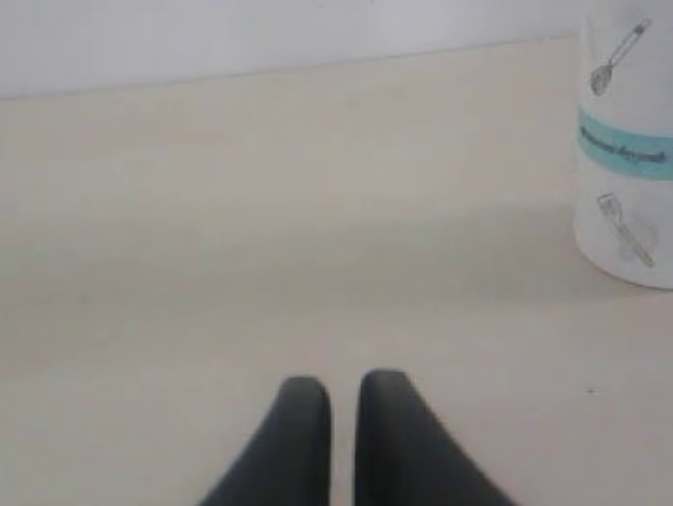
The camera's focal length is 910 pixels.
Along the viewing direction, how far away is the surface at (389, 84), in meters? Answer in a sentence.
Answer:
From where the picture was taken, the surface at (389, 84) is about 0.632 m away.
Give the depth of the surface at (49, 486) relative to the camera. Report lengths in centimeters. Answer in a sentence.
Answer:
From the lens, the surface at (49, 486) is about 34.8 cm away.
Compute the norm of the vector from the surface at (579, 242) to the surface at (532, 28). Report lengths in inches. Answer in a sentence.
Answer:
The direct distance between the surface at (579, 242) and the surface at (532, 28) works out to 11.2 in.
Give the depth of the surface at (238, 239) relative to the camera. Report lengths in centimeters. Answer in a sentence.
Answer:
The estimated depth of the surface at (238, 239) from the camera is 48.2 cm.
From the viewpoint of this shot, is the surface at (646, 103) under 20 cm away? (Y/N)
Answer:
N
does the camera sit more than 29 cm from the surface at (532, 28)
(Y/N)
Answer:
Y
